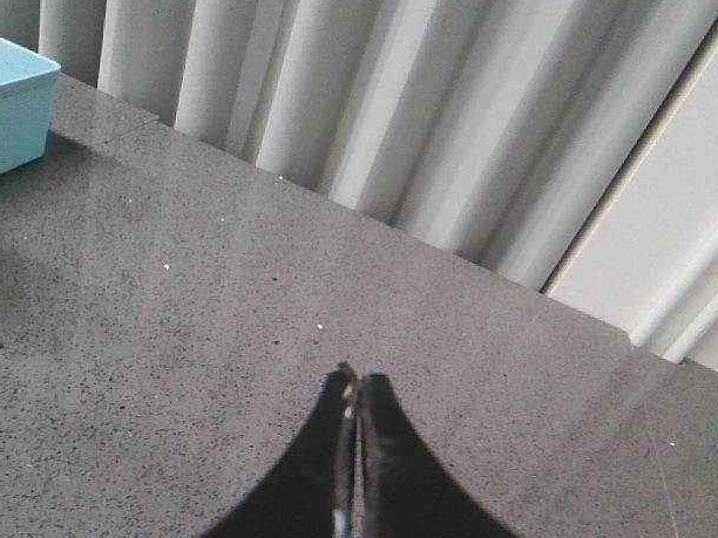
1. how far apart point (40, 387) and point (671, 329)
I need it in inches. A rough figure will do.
Roughly 27 inches
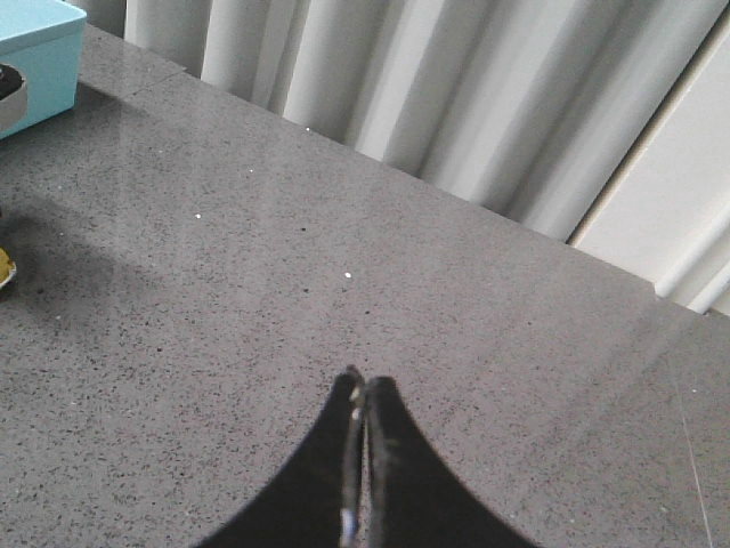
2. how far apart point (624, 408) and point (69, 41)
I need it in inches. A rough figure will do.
Roughly 25 inches
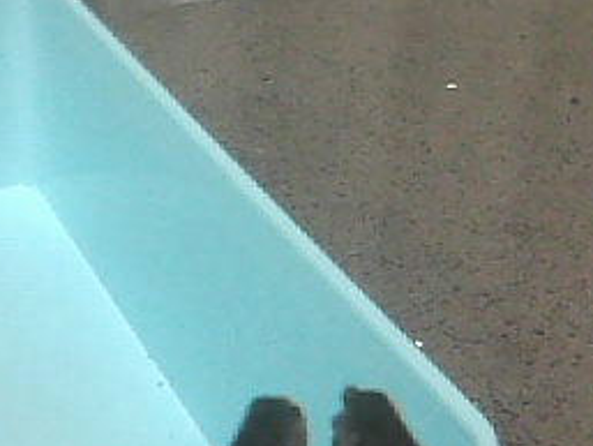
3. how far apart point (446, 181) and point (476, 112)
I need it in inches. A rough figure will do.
Roughly 3 inches
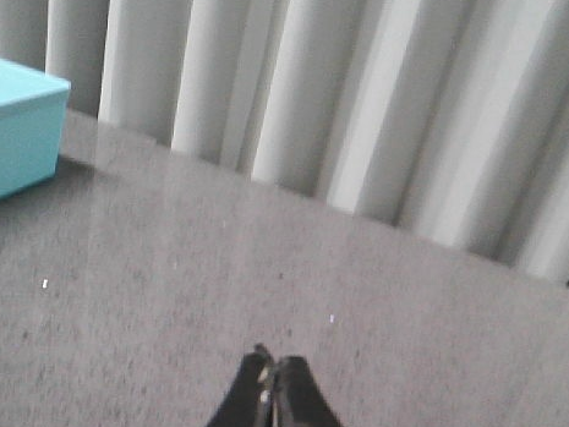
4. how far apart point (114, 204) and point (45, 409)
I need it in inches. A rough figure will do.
Roughly 12 inches
